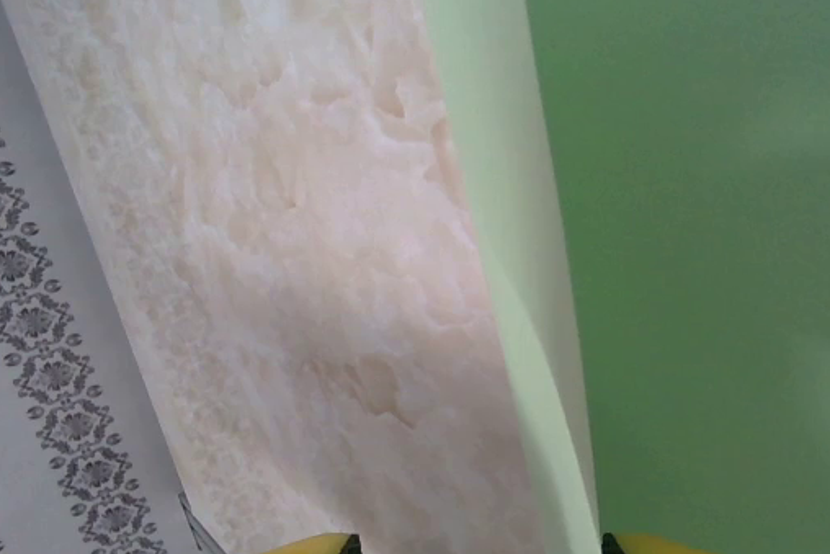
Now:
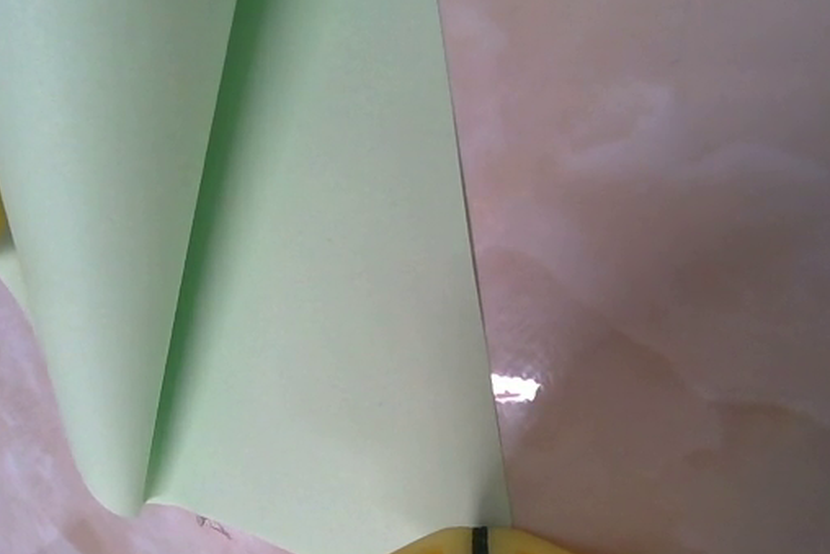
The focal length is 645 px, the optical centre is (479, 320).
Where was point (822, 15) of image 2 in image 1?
out of view
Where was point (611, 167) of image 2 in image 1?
out of view
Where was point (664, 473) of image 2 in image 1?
out of view
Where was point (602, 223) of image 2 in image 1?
out of view
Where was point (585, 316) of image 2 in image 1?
out of view
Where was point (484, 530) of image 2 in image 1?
on the gripper
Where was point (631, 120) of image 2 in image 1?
out of view
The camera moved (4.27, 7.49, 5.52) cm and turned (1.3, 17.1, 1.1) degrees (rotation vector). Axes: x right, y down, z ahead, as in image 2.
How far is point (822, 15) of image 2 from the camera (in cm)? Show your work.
In image 1: out of view, so can't triangulate
Depth by eye ≈ 5.1 cm
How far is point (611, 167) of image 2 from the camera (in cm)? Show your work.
In image 1: out of view, so can't triangulate
Depth by eye ≈ 6.5 cm
